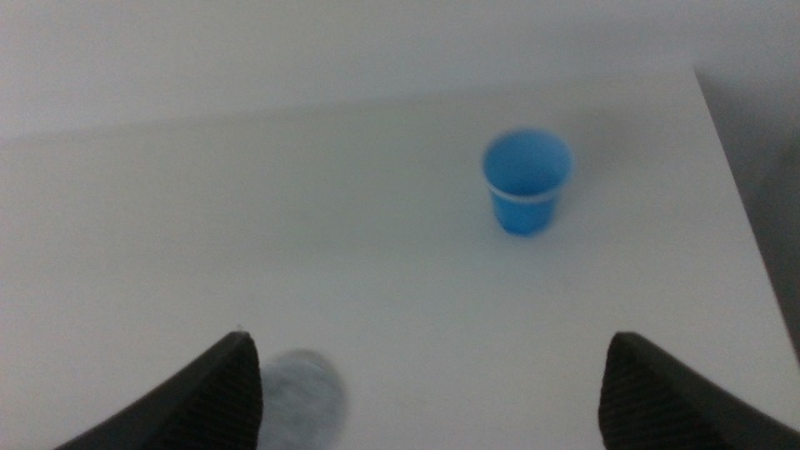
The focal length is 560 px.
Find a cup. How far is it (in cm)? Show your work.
Pixel: (529, 163)
Opposite edges: (502, 225), (541, 130)
Apparent span = √((541 - 502)² + (225 - 130)²) = 103 px
Physical span ≈ 8.4 cm
Depth = focal length × physical span / apparent span = 560 × 8.4 / 103 = 45.7 cm
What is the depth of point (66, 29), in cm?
52.0
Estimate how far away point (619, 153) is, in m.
0.521
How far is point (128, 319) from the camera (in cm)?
51.3
